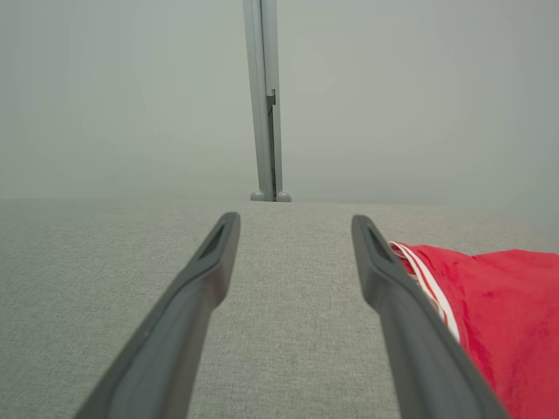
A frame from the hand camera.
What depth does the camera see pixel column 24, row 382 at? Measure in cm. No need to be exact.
Approx. 21 cm.

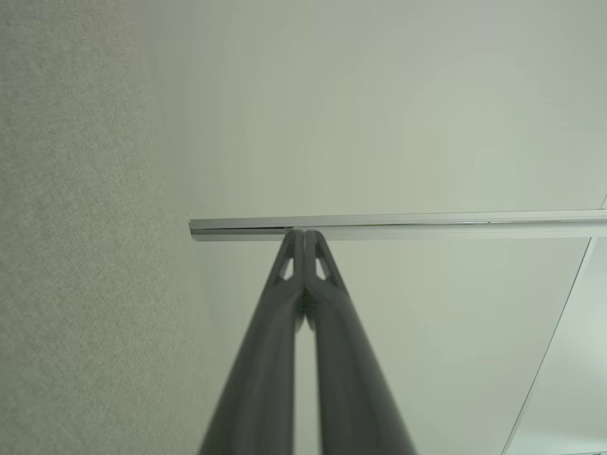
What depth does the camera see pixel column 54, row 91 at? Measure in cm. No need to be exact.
Approx. 19 cm.

